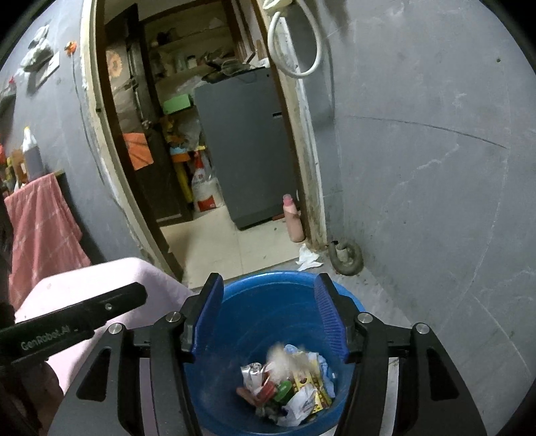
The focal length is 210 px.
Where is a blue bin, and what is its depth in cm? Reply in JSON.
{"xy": [267, 309], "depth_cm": 35.7}
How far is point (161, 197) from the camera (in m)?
1.45
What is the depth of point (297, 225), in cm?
97.4
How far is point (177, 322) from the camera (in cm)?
7.2
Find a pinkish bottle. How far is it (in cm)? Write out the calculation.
Position in the image: (294, 227)
Edges: (286, 194), (298, 242)
Size in the image = √((298 − 286)² + (242 − 194)²) = 49 px
Physical size ≈ 24.2 cm
Depth = focal length × physical size / size in the image = 210 × 24.2 / 49 = 103.7 cm
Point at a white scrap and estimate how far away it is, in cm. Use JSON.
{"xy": [308, 258], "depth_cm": 88.0}
